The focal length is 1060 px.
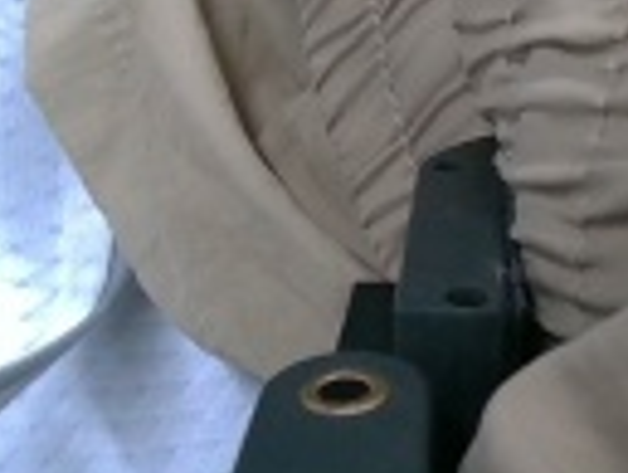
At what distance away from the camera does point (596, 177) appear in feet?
0.287

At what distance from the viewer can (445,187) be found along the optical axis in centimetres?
10.7

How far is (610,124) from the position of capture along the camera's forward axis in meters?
0.088

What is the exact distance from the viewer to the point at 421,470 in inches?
2.63

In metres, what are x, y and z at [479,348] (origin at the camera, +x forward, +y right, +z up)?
(0.083, 0.013, -0.009)

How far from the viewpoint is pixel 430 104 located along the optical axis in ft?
0.417

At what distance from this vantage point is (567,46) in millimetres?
91

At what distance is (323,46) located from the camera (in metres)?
0.148

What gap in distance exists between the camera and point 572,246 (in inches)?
3.47

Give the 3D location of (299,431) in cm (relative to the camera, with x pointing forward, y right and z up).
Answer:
(7.2, -0.1, -1.3)

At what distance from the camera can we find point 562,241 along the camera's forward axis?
0.291 feet
